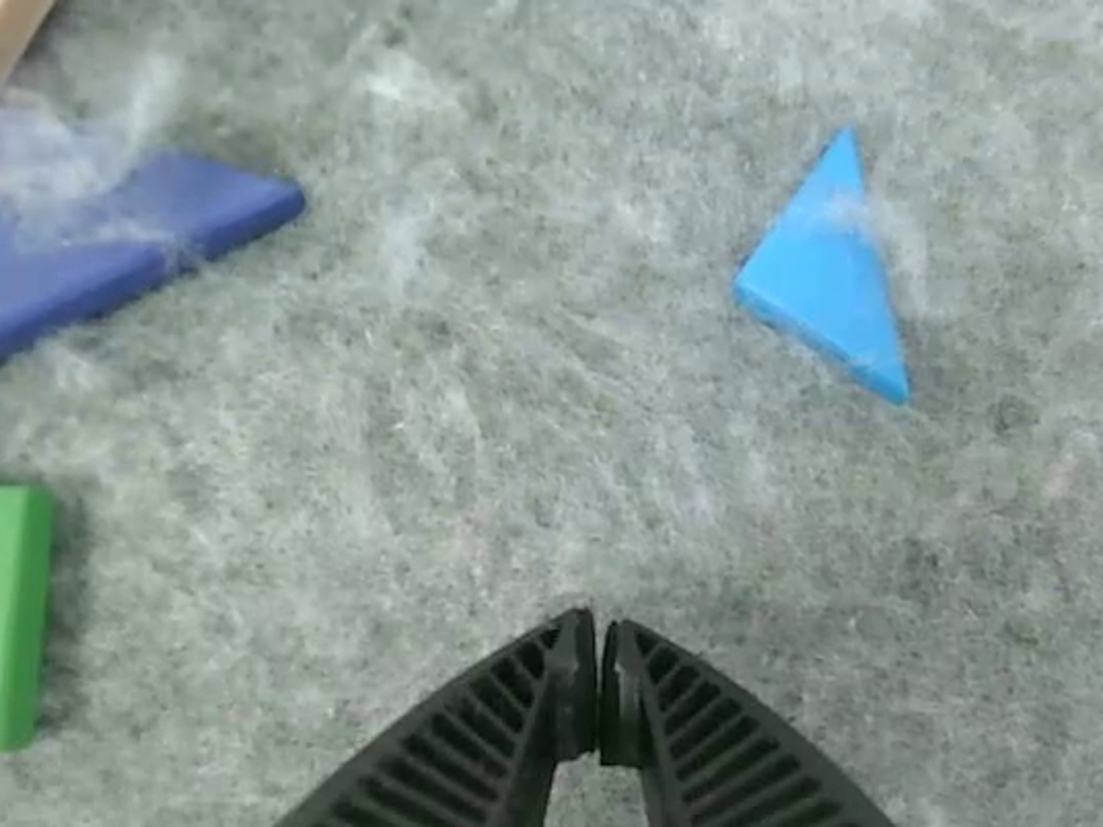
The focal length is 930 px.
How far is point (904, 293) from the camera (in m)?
0.17
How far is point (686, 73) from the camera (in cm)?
16.6
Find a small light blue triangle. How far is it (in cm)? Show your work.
Position in the image: (834, 276)
Edges: (737, 295), (882, 263)
Span in pixels = √((882 − 737)² + (295 − 263)²) = 148 px
Real span ≈ 2.7 cm
Depth = focal length × real span / span in pixels = 930 × 2.7 / 148 = 17.0 cm
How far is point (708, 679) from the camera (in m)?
0.12
